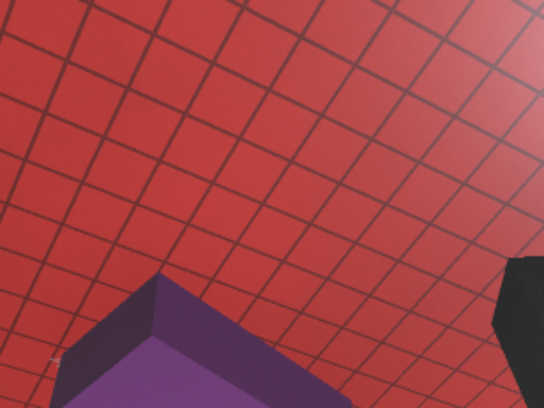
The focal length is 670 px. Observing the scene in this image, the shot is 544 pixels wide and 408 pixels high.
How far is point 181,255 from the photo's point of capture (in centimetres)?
11.4

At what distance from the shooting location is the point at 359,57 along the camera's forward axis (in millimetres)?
95

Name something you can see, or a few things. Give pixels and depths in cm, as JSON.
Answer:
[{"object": "block", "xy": [195, 384], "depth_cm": 11.1}]

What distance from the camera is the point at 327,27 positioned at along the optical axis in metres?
0.09

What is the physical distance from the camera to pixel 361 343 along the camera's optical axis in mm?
130

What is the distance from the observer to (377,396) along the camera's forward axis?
139 mm

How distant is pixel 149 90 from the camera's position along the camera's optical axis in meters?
0.10

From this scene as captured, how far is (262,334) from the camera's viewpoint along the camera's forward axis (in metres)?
0.13

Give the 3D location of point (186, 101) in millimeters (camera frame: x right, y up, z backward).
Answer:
(-13, 15, -97)

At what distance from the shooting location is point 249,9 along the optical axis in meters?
0.09

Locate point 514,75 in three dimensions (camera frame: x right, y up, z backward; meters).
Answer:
(0.036, 0.019, -0.099)
